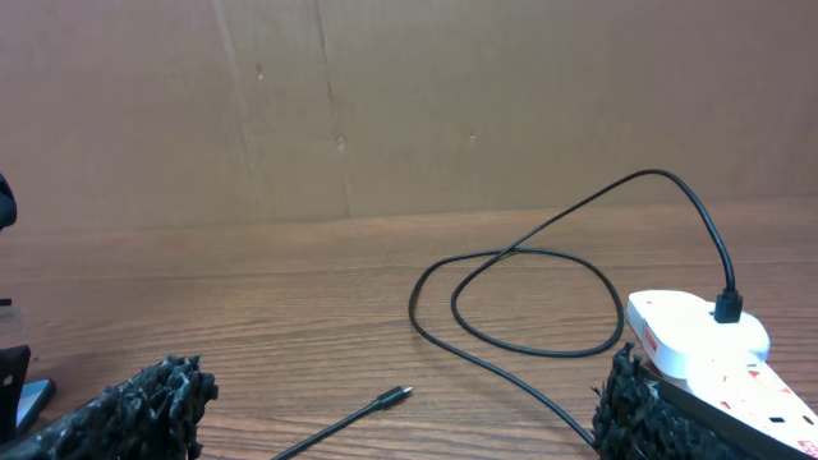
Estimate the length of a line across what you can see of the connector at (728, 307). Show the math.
Physical size: about 2.3 cm
Edges: (728, 289), (728, 322)
Size in the image = 322 - 289 = 33 px
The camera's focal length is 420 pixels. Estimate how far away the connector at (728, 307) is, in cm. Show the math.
Distance from the camera = focal length * physical size / size in the image = 420 * 2.3 / 33 = 29.3 cm
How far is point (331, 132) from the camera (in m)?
0.611
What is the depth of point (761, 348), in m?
0.277
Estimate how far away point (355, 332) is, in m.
0.403
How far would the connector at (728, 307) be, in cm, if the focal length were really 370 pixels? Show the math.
Distance from the camera = focal length * physical size / size in the image = 370 * 2.3 / 33 = 25.8 cm
